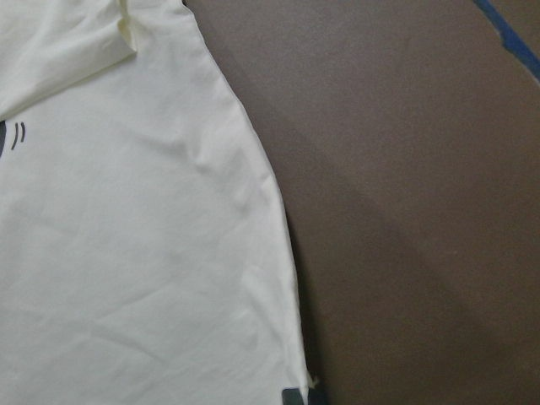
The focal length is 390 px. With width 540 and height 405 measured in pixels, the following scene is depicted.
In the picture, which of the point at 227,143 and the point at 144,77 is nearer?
the point at 227,143

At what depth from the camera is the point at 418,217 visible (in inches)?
8.09

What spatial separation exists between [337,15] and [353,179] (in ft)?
0.348

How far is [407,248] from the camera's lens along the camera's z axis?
20.4cm

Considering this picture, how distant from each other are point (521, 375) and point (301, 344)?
102 mm

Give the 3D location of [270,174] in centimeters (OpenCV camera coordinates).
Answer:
(0.0, -1.6, 22.9)

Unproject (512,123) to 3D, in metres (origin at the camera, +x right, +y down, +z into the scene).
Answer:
(0.126, -0.041, 0.204)

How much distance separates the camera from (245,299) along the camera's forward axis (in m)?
0.217

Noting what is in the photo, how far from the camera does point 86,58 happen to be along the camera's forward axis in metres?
0.284

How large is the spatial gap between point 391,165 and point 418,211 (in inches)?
1.14

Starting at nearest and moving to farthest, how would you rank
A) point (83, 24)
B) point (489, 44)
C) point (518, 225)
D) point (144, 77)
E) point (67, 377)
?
point (518, 225)
point (489, 44)
point (67, 377)
point (144, 77)
point (83, 24)

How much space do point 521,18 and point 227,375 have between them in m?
0.253

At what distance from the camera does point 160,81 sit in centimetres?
26.4

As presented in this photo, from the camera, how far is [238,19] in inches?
10.24

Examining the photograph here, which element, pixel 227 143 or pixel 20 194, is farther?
pixel 20 194

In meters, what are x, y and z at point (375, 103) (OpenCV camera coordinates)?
(0.060, -0.056, 0.224)

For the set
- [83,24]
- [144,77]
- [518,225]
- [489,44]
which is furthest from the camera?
[83,24]

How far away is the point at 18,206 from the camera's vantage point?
272mm

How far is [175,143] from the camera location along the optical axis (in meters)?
0.251

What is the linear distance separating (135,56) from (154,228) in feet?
0.412

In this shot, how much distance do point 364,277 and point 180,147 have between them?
0.450 ft

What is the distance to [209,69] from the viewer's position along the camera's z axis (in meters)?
0.257

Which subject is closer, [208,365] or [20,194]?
[208,365]
